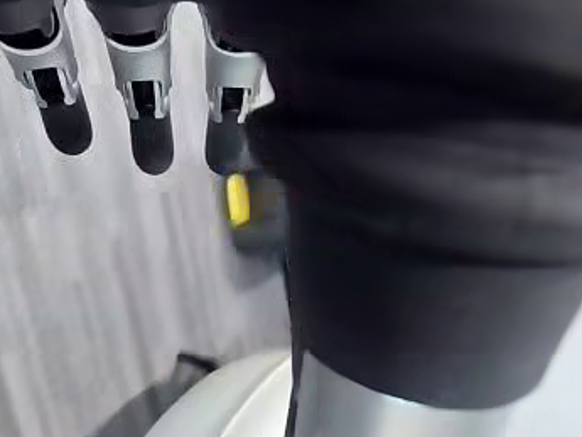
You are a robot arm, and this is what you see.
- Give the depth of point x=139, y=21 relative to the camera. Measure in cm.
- Around 13.1 cm
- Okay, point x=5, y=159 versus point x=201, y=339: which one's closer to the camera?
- Point x=5, y=159
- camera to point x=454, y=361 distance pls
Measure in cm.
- Around 7.5 cm
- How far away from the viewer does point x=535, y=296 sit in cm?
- Around 7.2 cm
